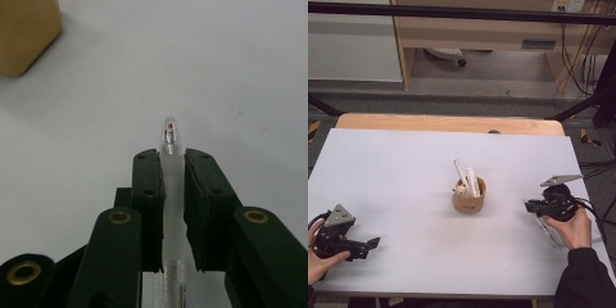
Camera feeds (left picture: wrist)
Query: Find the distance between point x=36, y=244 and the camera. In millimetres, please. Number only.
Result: 135
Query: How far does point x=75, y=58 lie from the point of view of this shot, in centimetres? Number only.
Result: 17.6
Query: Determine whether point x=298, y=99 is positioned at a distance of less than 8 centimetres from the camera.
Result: Nope
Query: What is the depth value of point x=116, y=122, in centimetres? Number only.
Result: 15.6
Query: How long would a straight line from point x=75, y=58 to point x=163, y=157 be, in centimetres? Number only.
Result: 11.2
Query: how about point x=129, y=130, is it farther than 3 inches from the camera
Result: Yep
